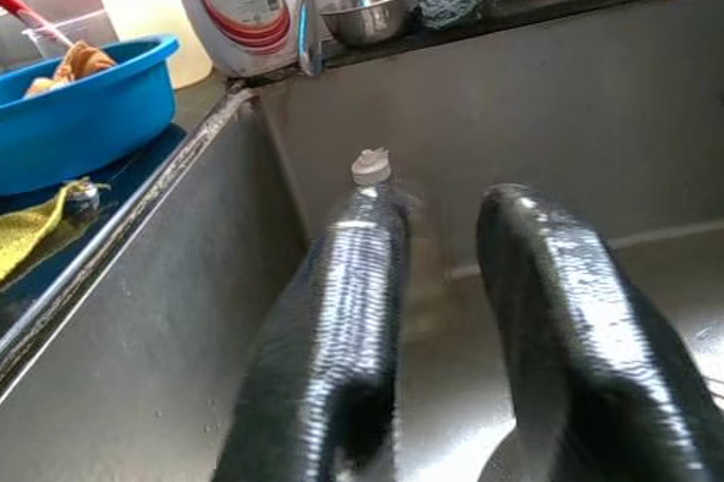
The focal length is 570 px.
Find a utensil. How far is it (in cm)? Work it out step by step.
Pixel: (367, 18)
Edges: (327, 26), (414, 8)
Size in pixels = √((414 − 327)² + (26 − 8)²) = 89 px
Physical size ≈ 7.1 cm
Depth = focal length × physical size ÷ size in pixels = 570 × 7.1 ÷ 89 = 45.5 cm
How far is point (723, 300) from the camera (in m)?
0.45
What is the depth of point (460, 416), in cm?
41.4
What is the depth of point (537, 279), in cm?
6.8
